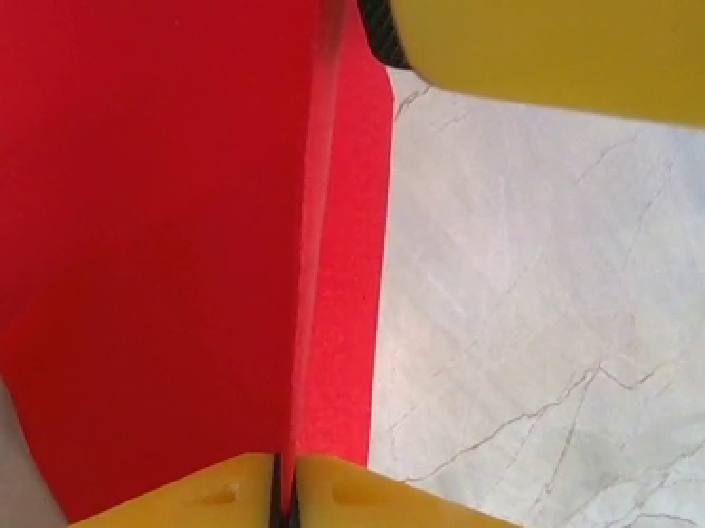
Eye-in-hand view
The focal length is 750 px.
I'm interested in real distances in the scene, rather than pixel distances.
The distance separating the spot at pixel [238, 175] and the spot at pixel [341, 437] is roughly 4.9 centimetres.
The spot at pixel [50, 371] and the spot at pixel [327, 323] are 5.1 centimetres apart.
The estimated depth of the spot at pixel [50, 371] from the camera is 9.4 centimetres.
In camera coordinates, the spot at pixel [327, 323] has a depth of 13.1 centimetres.
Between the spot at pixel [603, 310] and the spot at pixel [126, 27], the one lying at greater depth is the spot at pixel [603, 310].
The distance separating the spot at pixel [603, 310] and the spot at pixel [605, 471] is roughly 4.0 centimetres.
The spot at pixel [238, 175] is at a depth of 11.2 centimetres.
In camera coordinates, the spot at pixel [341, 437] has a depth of 12.9 centimetres.
